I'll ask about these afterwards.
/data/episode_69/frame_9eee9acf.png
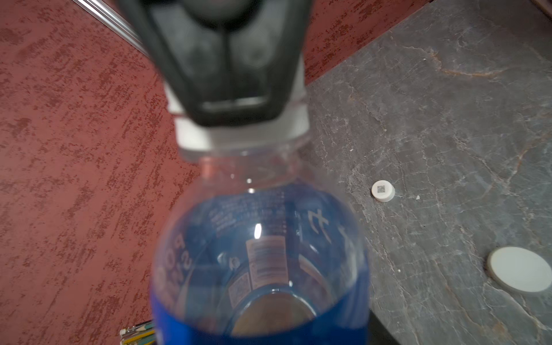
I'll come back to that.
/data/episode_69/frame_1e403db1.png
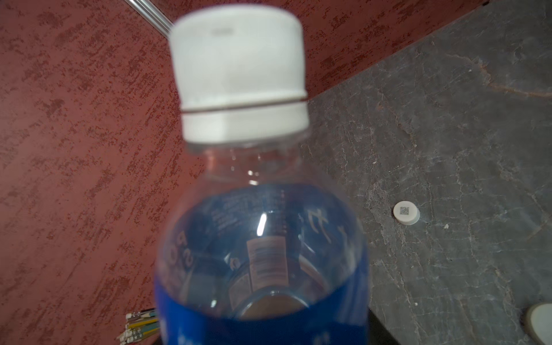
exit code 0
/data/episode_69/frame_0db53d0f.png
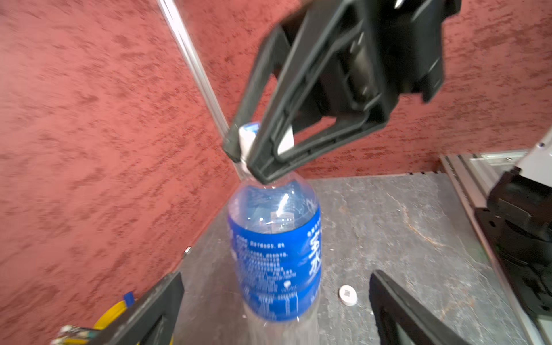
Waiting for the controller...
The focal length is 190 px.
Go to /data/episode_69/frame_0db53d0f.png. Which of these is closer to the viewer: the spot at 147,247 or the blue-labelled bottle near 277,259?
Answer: the blue-labelled bottle near 277,259
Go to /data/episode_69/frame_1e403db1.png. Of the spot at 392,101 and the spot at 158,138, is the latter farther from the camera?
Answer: yes
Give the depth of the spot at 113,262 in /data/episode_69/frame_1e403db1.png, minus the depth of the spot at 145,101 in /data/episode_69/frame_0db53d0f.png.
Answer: -0.133 m
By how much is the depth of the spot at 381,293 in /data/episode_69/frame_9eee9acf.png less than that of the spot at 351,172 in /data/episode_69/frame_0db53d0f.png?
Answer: 0.478 m
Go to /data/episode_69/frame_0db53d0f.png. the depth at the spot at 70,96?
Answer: 0.422 m
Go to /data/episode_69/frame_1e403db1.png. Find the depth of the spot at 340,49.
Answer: 0.547 m
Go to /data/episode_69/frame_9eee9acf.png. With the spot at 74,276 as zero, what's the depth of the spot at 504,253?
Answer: -0.193 m
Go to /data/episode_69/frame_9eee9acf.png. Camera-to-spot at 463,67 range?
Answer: 0.302 m
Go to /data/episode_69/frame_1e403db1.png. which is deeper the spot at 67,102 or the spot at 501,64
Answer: the spot at 67,102
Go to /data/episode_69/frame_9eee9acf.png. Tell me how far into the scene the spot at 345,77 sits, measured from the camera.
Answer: 0.484 m
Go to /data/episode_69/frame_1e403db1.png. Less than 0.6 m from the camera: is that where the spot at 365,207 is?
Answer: yes
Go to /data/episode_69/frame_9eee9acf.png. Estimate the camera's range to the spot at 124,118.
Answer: 0.527 m
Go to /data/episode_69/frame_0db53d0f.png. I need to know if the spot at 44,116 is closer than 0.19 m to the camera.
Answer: no
